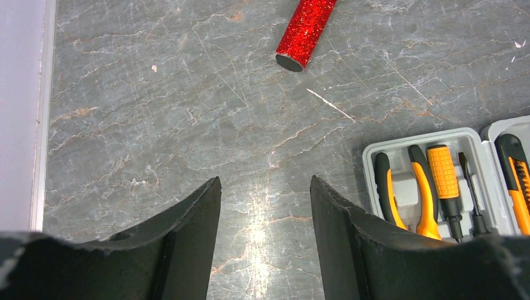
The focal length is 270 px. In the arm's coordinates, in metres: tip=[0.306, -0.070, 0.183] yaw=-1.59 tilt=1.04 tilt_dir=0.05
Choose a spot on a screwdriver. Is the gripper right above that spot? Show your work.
Screwdriver: at (439, 153)
Where the gripper would land: (285, 189)
Error right in the image ≈ 0.162 m
Error up in the image ≈ 0.036 m
Image right, in the arm's axes = (cos(yaw), sin(yaw)) = (cos(-1.59), sin(-1.59)) = (-0.019, -1.000)
Image up, in the arm's axes = (-sin(yaw), cos(yaw)) = (1.000, -0.019)
Move = error right * image right + error up * image up = 0.162 * (-0.019, -1.000) + 0.036 * (1.000, -0.019) = (0.033, -0.163) m
Goal = tip + move = (0.306, -0.070) + (0.033, -0.163) = (0.339, -0.233) m
Distance to move = sqrt(0.033^2 + (-0.163)^2) = 0.166 m
Lined up (within 0.02 m)? 0.166 >= 0.02, so no
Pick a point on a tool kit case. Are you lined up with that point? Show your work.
Tool kit case: at (462, 140)
Where the gripper would land: (285, 189)
Error right in the image ≈ 0.190 m
Error up in the image ≈ 0.051 m
Image right, in the arm's axes = (cos(yaw), sin(yaw)) = (cos(-1.59), sin(-1.59)) = (-0.019, -1.000)
Image up, in the arm's axes = (-sin(yaw), cos(yaw)) = (1.000, -0.019)
Move = error right * image right + error up * image up = 0.190 * (-0.019, -1.000) + 0.051 * (1.000, -0.019) = (0.047, -0.191) m
Goal = tip + move = (0.306, -0.070) + (0.047, -0.191) = (0.353, -0.261) m
Distance to move = sqrt(0.047^2 + (-0.191)^2) = 0.197 m
Lined up (within 0.02 m)? 0.197 >= 0.02, so no
